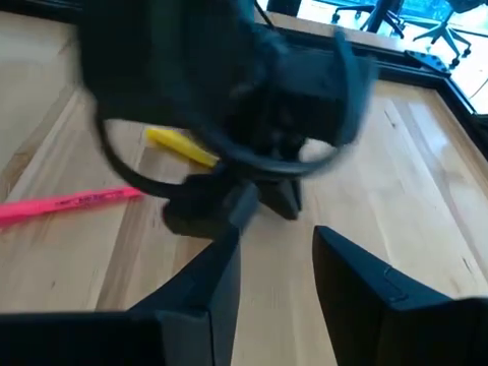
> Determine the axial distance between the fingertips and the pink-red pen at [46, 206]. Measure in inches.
About 5.0 inches
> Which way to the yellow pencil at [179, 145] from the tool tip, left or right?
Left
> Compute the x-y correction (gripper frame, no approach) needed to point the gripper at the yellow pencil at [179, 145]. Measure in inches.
Left by 2.9 inches, down by 0.8 inches
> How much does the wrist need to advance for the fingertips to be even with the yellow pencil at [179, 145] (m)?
About 0.213 metres
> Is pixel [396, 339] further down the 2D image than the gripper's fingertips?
Yes
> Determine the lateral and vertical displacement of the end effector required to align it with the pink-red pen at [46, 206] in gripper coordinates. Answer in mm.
Left by 159 millimetres, down by 46 millimetres
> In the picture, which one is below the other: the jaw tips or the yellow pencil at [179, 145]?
The jaw tips
